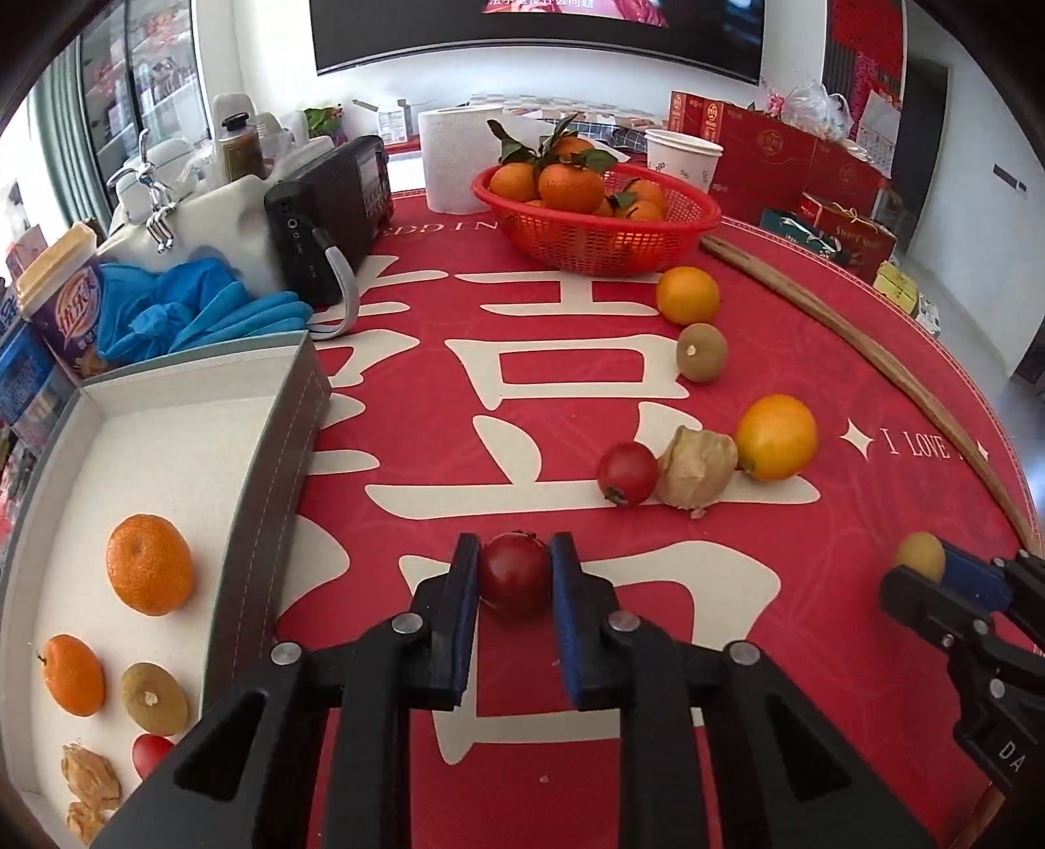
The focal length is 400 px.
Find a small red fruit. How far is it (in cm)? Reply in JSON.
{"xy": [626, 473], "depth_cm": 12.8}
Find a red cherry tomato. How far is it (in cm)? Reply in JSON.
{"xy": [513, 561], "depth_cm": 10.6}
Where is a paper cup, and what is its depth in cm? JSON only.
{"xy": [687, 157], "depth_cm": 24.6}
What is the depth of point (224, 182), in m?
0.149
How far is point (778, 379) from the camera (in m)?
0.180
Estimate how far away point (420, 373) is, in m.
0.183
